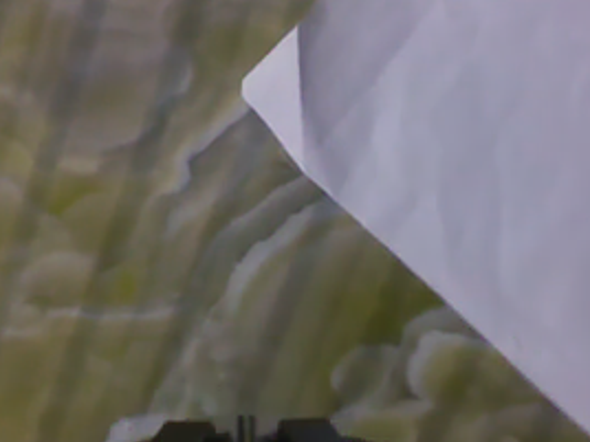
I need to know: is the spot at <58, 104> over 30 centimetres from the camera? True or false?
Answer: true
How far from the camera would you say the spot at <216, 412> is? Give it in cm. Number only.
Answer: 44.1
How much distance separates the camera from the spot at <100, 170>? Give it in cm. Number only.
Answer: 42.5
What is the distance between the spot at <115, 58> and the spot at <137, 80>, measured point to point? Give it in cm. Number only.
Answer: 1.3
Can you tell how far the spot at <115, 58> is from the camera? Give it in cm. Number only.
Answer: 41.6
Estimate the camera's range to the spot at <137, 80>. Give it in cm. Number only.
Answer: 41.8
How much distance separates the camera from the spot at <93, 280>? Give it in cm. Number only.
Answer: 43.4
